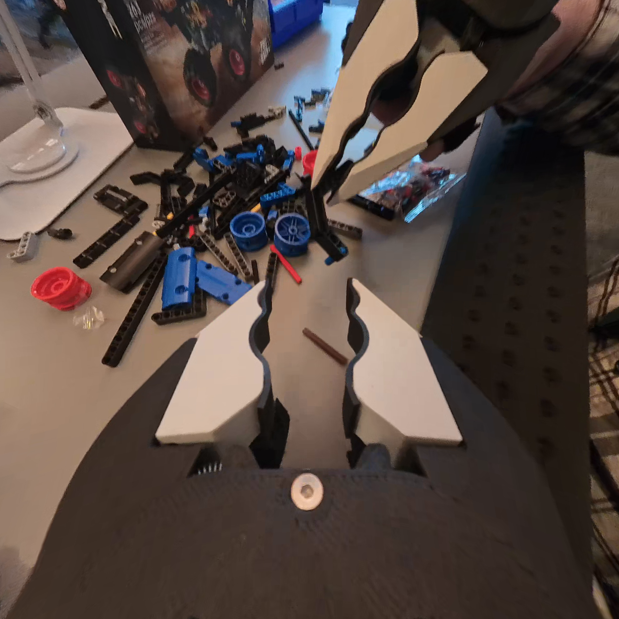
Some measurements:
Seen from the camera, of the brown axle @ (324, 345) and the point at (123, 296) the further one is the point at (123, 296).
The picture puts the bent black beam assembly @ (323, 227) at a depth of 14.4 centimetres.
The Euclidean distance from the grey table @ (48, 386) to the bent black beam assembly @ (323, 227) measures 22.1 centimetres.
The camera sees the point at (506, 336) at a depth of 17.1 centimetres.
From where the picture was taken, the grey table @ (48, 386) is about 18.6 centimetres away.
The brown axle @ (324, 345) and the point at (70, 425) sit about 17.7 centimetres from each other.
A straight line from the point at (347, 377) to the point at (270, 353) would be 12.1 centimetres long.
